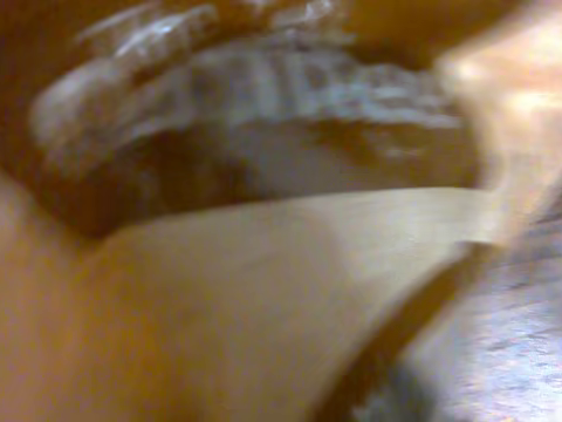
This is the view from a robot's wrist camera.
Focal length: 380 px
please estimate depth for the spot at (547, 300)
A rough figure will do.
10 cm.
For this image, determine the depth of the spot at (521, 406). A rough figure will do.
11 cm.
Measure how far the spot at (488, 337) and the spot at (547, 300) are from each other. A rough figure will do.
2 cm.
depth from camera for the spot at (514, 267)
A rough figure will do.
9 cm.
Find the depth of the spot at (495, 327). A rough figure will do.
10 cm.
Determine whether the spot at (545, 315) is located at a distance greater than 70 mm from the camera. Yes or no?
Yes.
